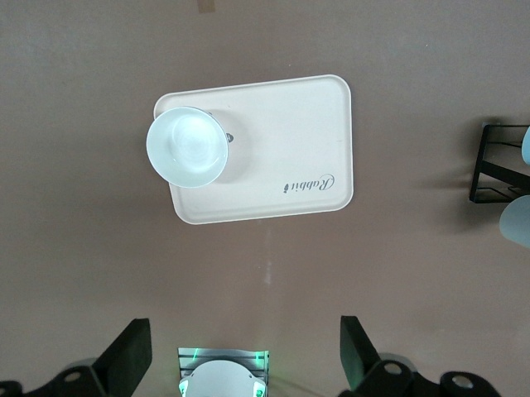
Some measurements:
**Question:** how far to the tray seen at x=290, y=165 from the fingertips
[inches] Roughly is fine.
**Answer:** ~16 inches

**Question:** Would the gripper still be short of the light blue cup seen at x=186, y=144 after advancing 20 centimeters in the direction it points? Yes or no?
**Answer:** yes

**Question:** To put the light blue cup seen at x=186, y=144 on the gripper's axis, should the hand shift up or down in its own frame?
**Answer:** up

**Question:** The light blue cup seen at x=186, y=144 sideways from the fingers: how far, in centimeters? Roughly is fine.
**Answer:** left: 12 centimeters

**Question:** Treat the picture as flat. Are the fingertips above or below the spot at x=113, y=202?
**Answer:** below

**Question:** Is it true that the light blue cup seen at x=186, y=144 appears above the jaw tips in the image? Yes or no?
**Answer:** yes

